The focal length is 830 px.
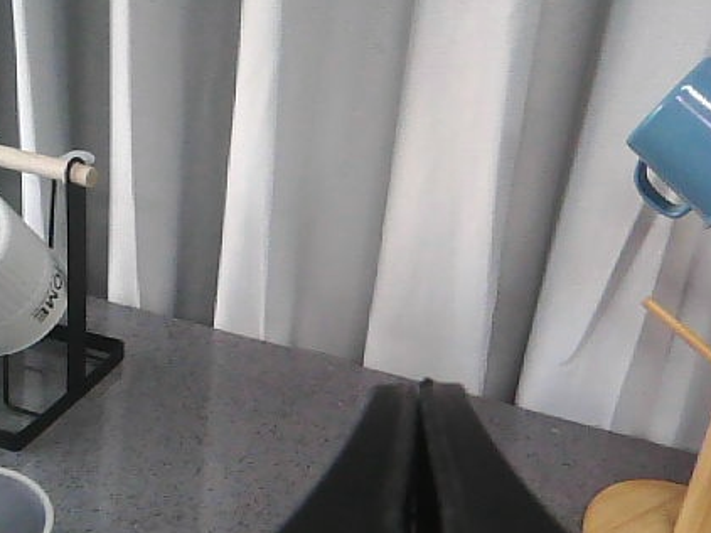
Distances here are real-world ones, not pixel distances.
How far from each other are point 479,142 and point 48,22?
365 millimetres

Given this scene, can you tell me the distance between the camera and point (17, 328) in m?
0.54

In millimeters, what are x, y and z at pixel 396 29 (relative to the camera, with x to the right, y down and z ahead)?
(31, -177, 616)

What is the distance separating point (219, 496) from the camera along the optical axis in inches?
21.30

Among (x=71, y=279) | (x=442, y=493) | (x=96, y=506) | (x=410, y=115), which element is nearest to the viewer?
(x=442, y=493)

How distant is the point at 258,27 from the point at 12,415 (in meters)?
0.32

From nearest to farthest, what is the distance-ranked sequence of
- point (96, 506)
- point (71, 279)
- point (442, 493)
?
point (442, 493) < point (96, 506) < point (71, 279)

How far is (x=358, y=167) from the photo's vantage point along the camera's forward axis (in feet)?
2.19

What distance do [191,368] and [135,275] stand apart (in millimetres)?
116

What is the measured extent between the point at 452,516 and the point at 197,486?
0.49 meters

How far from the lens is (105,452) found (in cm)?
56.8

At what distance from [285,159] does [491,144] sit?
0.16m

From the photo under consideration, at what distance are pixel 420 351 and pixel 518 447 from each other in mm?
116

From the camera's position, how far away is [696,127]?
41.8 cm

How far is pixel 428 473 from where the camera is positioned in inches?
3.94

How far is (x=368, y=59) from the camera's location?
633mm

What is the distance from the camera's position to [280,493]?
0.55 metres

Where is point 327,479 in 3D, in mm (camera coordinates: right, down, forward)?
(-3, 23, 91)

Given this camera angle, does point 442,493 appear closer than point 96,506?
Yes

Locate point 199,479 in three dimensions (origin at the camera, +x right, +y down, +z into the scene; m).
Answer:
(-0.100, 0.138, 0.552)

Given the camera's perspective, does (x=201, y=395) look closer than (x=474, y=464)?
No

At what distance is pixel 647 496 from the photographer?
0.57 metres

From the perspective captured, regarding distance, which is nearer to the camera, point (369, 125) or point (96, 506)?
point (96, 506)
